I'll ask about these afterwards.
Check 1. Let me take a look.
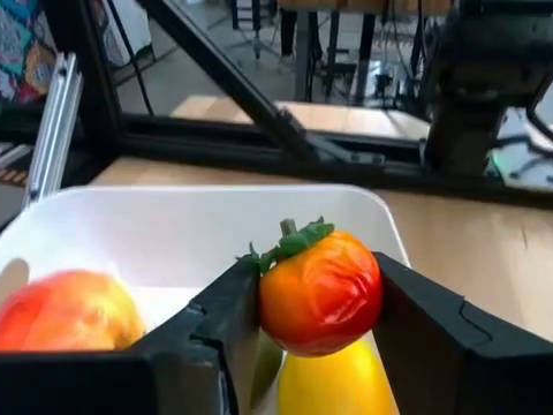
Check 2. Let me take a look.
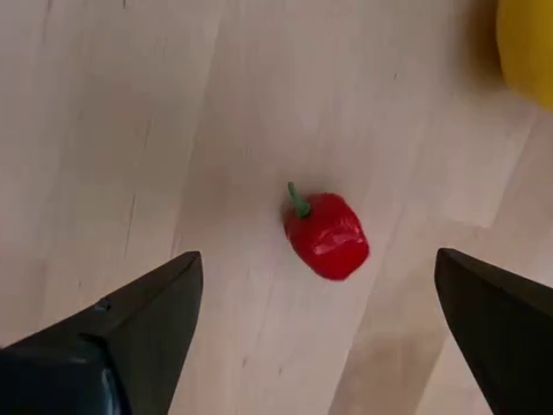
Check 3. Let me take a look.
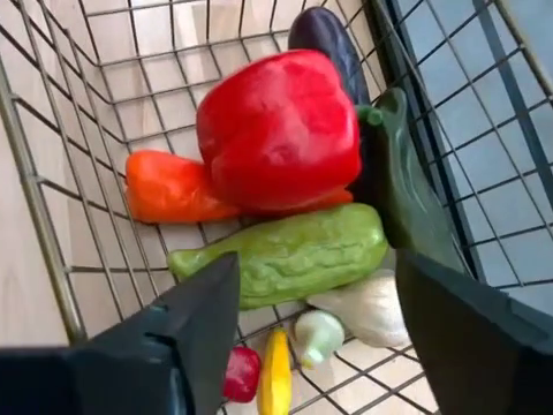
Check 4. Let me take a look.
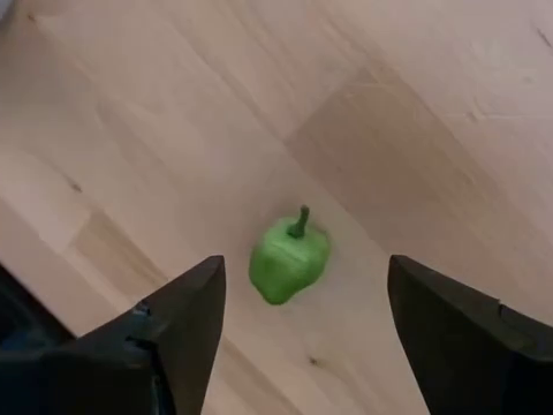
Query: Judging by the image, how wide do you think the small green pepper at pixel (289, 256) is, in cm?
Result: 3.7
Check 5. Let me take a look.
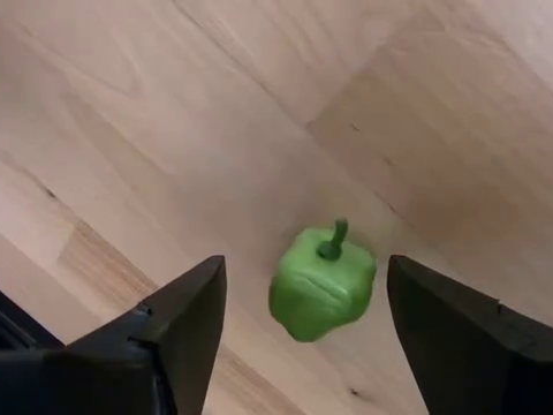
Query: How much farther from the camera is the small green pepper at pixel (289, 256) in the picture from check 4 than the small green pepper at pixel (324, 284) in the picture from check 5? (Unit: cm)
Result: 4.3
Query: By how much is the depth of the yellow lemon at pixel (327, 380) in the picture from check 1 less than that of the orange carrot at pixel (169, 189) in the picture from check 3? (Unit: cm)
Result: 5.5
